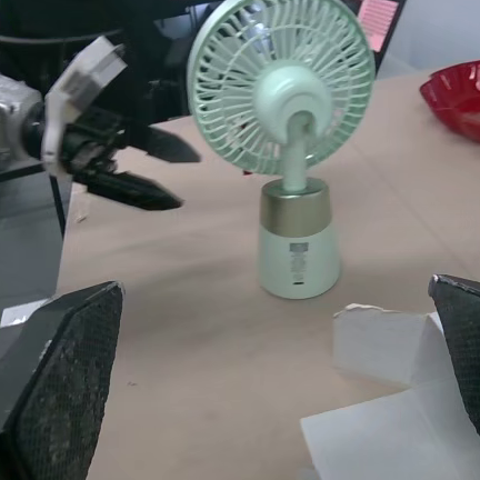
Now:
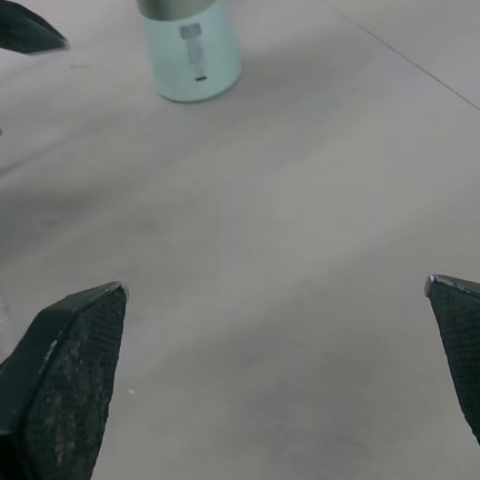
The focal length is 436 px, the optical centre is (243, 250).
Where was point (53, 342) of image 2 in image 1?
on the gripper
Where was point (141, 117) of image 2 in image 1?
[237, 299]
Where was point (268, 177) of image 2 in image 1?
[341, 403]
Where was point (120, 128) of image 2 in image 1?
[215, 306]
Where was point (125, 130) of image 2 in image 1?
[219, 309]
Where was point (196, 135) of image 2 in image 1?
[282, 333]
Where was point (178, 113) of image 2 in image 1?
[271, 306]
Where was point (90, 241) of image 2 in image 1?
[158, 420]
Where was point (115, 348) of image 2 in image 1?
on the gripper
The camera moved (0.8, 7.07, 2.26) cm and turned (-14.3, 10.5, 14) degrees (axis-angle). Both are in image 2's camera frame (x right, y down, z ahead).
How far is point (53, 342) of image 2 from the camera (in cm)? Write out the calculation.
In image 1: it moves with the camera, so can't triangulate
Estimated depth ≈ 6.7 cm
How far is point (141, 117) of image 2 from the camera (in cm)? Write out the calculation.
In image 1: (237, 299)
Lens distortion: small
With the camera's turn undone = (237, 299) rotated by (14.3, -10.5, -14) degrees = (155, 200)
Shift in y = 200 - 117 = 83 px
Pixels from centre = 200 - 250 = -50 px
Depth = (focal length * move down - pixels from centre * move ahead) / shift = (436 * 7.07 - (-50) * 2.26) / 83 = (3082.52 - (-113)) / 83 = 3195.52 / 83 = 38.5 cm
